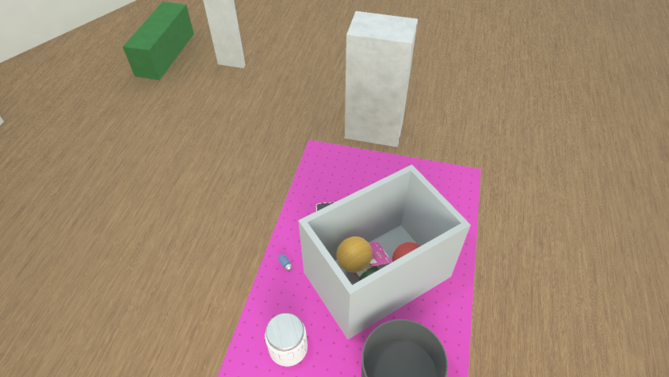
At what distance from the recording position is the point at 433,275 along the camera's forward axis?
3.564 feet

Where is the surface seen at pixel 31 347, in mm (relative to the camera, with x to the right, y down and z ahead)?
(-1235, 647, 1942)

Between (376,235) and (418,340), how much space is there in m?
0.291

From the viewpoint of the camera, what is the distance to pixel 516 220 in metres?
2.334

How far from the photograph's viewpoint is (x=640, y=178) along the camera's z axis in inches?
98.53

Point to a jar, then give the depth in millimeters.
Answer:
(286,339), 968 millimeters

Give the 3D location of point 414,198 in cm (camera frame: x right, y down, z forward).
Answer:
(19.1, 2.5, 113.0)

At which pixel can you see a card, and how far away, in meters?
(379, 255), 1.130 meters

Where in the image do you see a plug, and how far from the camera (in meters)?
(285, 262), 1.166 meters

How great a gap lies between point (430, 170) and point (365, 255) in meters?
0.439

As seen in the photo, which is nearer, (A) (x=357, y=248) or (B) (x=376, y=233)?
(A) (x=357, y=248)

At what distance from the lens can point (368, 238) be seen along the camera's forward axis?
1.210 m

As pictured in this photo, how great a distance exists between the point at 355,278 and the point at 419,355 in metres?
0.232

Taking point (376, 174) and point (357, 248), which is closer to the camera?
point (357, 248)

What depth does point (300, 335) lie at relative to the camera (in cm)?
97.3

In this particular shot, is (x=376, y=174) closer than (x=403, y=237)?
No

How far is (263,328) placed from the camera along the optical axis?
3.553ft

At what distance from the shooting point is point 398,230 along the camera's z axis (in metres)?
1.247

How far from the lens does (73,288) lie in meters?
2.109

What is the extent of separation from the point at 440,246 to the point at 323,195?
1.431 feet
